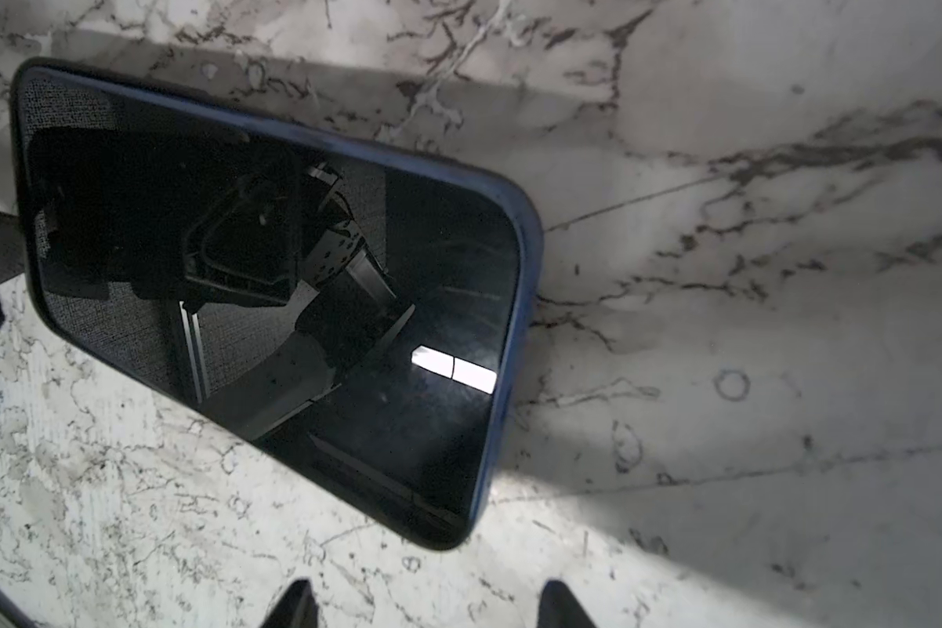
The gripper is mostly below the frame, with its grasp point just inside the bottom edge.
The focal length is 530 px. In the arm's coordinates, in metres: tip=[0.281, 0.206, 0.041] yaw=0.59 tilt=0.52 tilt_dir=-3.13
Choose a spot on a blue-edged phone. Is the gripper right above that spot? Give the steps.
Blue-edged phone: pixel (297, 274)
Where the gripper would land: (481, 522)
Gap right in the picture ≈ -0.036 m
Gap up in the picture ≈ 0.054 m
Picture right, in the arm's axes = (cos(yaw), sin(yaw)) = (cos(0.59), sin(0.59)) = (0.831, 0.556)
Picture up, in the arm's axes = (-sin(yaw), cos(yaw)) = (-0.556, 0.831)
Move = gap right · picture right + gap up · picture up = -0.036 · (0.831, 0.556) + 0.054 · (-0.556, 0.831) = (-0.060, 0.025) m
Goal = tip + move = (0.281, 0.206) + (-0.060, 0.025) = (0.221, 0.231) m
Distance to move = √((-0.060)² + 0.025²) = 0.065 m
Lined up (within 0.02 m)? 0.065 ≥ 0.02, so no
